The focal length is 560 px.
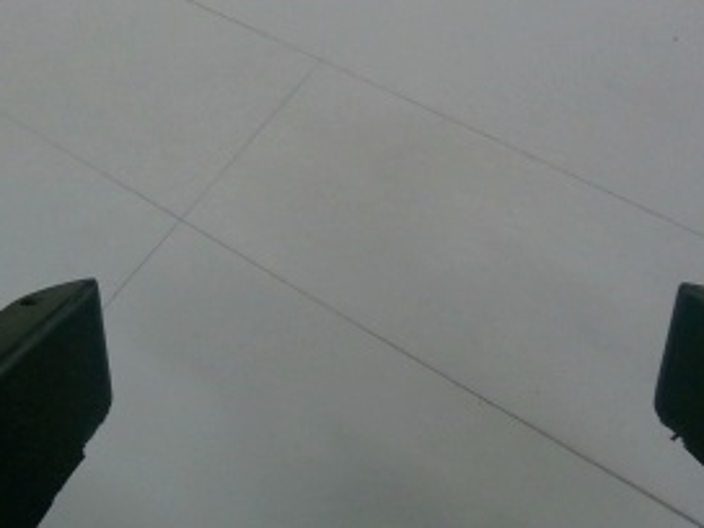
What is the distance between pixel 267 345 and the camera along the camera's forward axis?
18.3cm

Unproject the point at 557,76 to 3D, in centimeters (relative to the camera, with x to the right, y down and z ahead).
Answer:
(8.4, -7.7, 23.6)

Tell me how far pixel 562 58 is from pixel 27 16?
238mm

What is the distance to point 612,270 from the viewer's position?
0.643 ft

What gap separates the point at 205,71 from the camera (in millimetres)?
235

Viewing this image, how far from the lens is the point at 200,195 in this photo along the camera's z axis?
0.208 metres

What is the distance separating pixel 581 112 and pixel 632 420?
120 millimetres

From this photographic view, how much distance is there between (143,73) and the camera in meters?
0.235

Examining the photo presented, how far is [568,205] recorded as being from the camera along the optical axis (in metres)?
0.208

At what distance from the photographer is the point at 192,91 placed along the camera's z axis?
0.756 ft

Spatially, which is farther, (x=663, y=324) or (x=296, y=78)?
(x=296, y=78)

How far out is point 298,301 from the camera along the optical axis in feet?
0.622

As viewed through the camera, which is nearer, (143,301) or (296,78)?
(143,301)

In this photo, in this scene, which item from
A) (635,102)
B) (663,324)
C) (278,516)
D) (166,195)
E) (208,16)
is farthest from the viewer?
(208,16)

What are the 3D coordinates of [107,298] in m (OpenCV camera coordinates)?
(-0.084, 0.012, 0.189)

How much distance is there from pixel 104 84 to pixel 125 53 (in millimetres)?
19

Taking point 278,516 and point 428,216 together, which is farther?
point 428,216

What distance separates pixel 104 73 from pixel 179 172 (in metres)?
0.064

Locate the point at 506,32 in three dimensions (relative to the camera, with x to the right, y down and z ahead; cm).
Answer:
(6.6, -10.0, 24.7)

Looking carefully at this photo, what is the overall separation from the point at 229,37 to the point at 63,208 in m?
0.103

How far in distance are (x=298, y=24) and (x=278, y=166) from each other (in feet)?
0.253

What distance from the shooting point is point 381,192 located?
209 mm

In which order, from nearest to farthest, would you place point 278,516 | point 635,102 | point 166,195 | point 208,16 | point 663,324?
1. point 278,516
2. point 663,324
3. point 166,195
4. point 635,102
5. point 208,16
